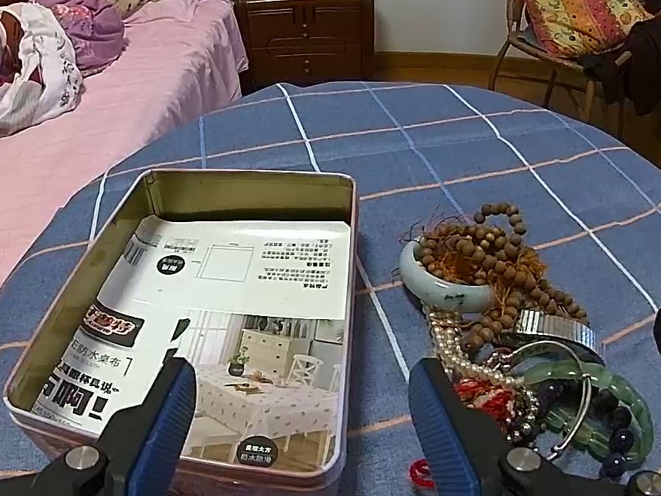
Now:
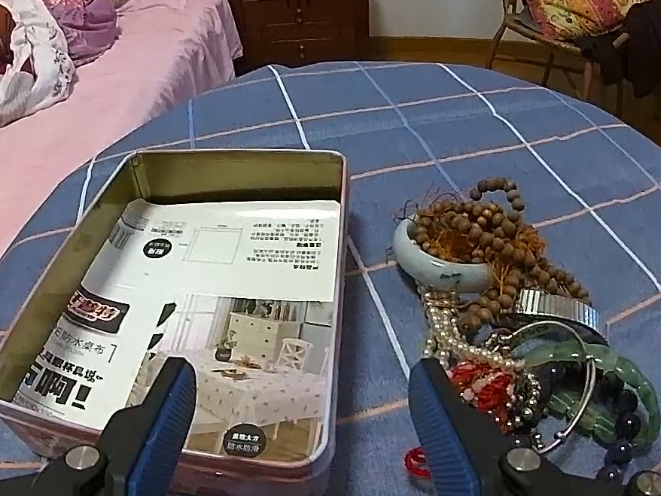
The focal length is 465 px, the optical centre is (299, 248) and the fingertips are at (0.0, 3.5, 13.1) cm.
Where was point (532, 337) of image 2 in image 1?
[531, 356]
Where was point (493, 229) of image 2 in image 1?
[496, 252]
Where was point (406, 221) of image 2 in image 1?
[412, 243]
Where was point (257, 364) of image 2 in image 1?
[268, 379]
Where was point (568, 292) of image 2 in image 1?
[567, 312]
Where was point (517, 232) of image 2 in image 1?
[519, 255]
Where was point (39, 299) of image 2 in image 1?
[58, 312]
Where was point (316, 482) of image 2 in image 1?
[326, 492]
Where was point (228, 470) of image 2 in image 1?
[240, 479]
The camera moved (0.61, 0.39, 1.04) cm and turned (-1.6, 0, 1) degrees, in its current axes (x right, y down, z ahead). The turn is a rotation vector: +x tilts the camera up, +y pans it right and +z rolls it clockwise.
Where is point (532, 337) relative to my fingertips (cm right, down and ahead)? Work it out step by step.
Same point in image 1: (531, 356)
Lens distortion: too large to triangulate
Depth ~ 20.9 cm
Right of the camera ~ 11.7 cm
Down from the camera ~ 4.5 cm
Offset = (right, down, depth) - fingertips = (11.7, 4.5, 20.9) - (0.0, 3.5, 13.1) = (11.7, 1.0, 7.8) cm
Between the fingers? no
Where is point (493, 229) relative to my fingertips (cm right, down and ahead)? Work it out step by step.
Same point in image 1: (496, 252)
Lens distortion: small
Corrected for the turn = (496, 252) rotated by (1.6, 0, -1) degrees = (496, 236)
Shift in y = 236 - 229 = 7 px, too small to triangulate
Depth ~ 24.4 cm
Right of the camera ~ 10.9 cm
Down from the camera ~ -1.1 cm
Offset = (right, down, depth) - fingertips = (10.9, -1.1, 24.4) - (0.0, 3.5, 13.1) = (10.9, -4.6, 11.3) cm
Between the fingers? no
